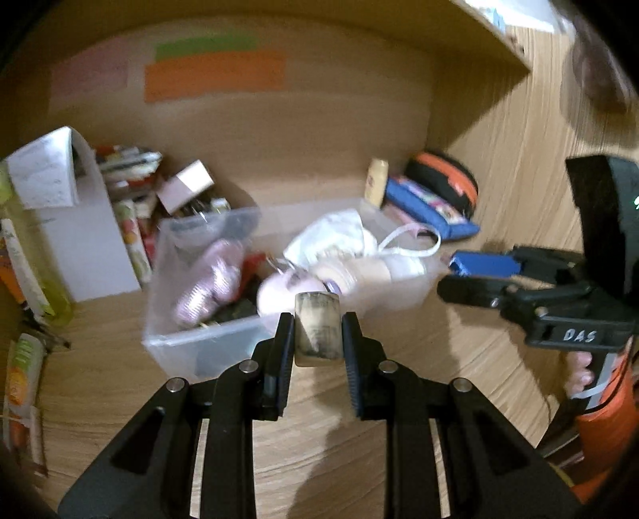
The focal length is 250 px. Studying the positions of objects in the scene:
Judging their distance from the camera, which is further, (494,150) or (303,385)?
(494,150)

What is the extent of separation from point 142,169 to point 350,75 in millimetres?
341

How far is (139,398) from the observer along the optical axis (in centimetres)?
14.6

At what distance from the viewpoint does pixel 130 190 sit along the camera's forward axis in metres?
0.202

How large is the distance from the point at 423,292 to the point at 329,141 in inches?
11.59

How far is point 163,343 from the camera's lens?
12.4cm

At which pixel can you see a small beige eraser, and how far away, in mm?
(318, 335), 112 mm

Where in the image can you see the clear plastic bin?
(207, 347)

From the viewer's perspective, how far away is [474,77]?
289 mm

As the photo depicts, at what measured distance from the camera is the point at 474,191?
1.162ft

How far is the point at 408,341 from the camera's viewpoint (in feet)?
0.760

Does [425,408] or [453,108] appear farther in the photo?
[453,108]

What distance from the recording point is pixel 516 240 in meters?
0.320

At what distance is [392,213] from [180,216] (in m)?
0.376

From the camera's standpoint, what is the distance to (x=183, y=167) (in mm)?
308

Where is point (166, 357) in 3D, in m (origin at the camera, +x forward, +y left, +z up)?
(0.133, 0.103, -0.068)

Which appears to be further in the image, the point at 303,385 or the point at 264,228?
the point at 264,228

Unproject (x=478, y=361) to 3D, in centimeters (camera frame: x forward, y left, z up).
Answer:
(20.7, -17.3, -11.3)

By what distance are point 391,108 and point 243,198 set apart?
319 millimetres
